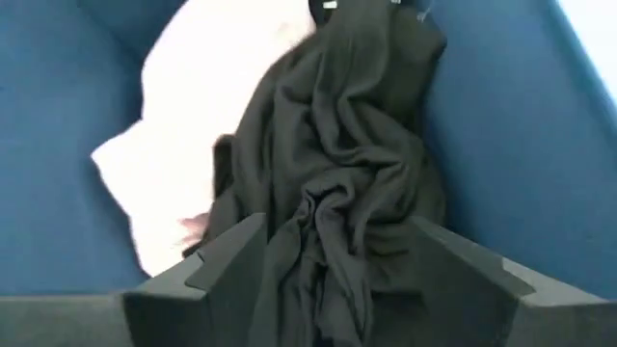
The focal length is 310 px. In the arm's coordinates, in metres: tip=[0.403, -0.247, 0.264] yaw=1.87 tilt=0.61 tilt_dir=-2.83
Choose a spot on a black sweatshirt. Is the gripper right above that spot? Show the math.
Black sweatshirt: pixel (336, 145)
Going straight down, the gripper lands at: (328, 241)
Error right in the picture ≈ 0.006 m
Error up in the picture ≈ 0.063 m
Picture right, in the arm's axes = (cos(yaw), sin(yaw)) = (cos(1.87), sin(1.87)) = (-0.295, 0.956)
Picture up, in the arm's axes = (-sin(yaw), cos(yaw)) = (-0.956, -0.295)
Move = error right · picture right + error up · picture up = 0.006 · (-0.295, 0.956) + 0.063 · (-0.956, -0.295) = (-0.062, -0.013) m
Goal = tip + move = (0.403, -0.247) + (-0.062, -0.013) = (0.341, -0.260) m
Length of the move = √((-0.062)² + (-0.013)²) = 0.063 m
Lined up (within 0.02 m)? 0.063 ≥ 0.02, so no
